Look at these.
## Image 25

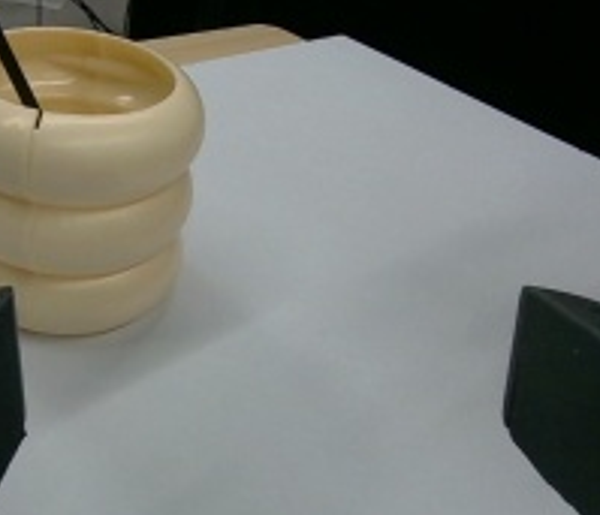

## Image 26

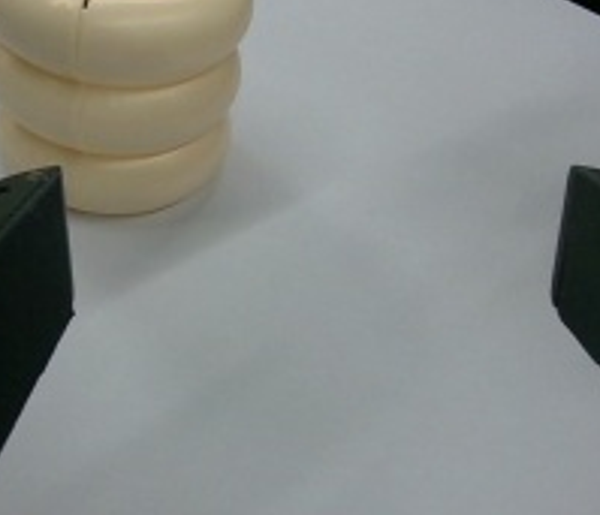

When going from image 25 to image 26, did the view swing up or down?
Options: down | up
down
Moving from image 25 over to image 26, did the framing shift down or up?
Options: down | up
down
